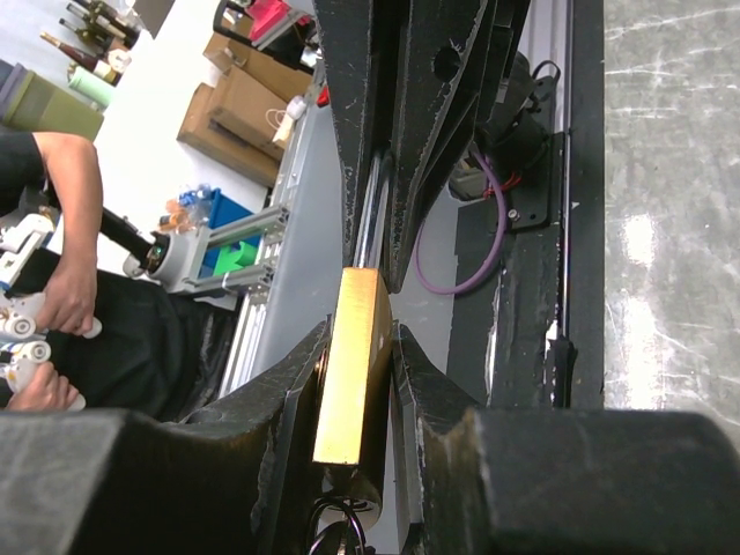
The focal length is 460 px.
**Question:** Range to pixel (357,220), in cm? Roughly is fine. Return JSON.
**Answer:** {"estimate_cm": 15}

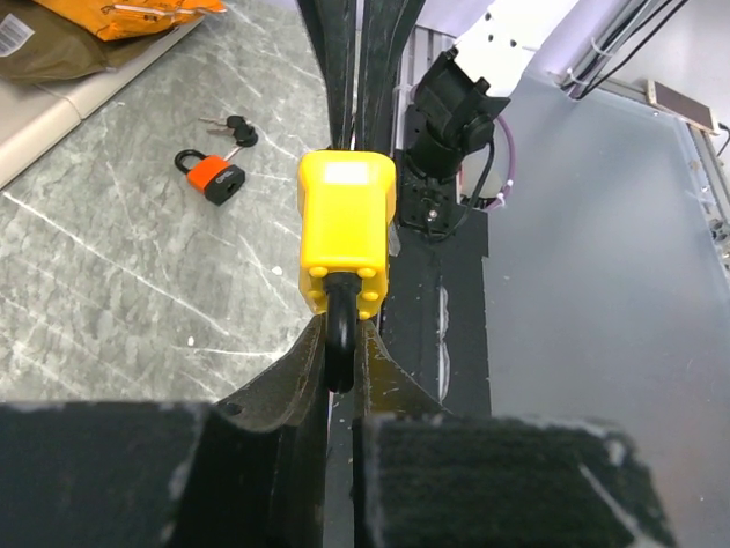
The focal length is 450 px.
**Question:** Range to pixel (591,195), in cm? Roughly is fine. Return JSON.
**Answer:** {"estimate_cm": 63}

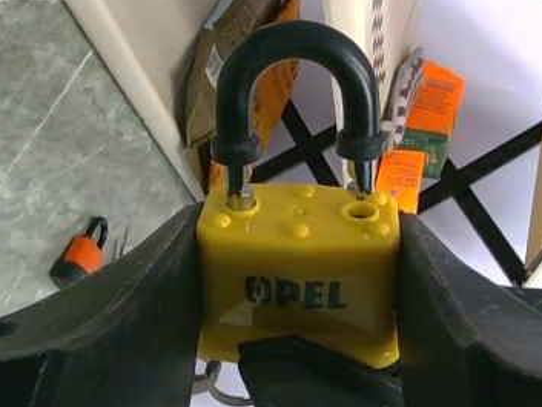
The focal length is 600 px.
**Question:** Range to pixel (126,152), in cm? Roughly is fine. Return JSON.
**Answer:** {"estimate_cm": 60}

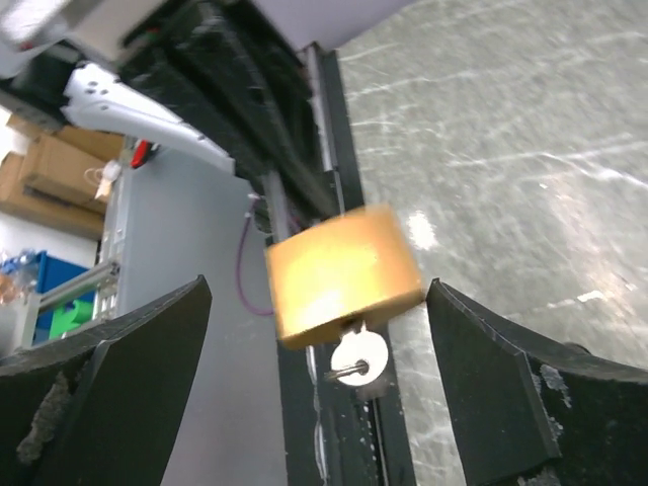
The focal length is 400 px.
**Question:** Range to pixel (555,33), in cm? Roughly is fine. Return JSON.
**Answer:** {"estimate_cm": 47}

